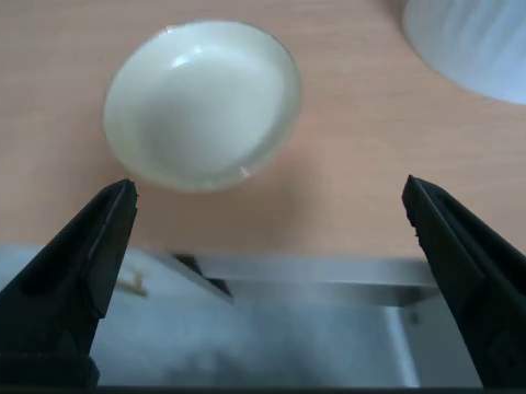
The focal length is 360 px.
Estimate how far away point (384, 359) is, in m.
0.814
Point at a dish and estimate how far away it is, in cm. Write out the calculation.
Pixel: (203, 104)
Edges: (104, 106), (299, 106)
Apparent size = 299 - 104 = 195 px
True size ≈ 14.3 cm
Distance from the camera = focal length * true size / apparent size = 360 * 14.3 / 195 = 26.4 cm
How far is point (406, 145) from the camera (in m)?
0.242
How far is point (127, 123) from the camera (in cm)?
26.6
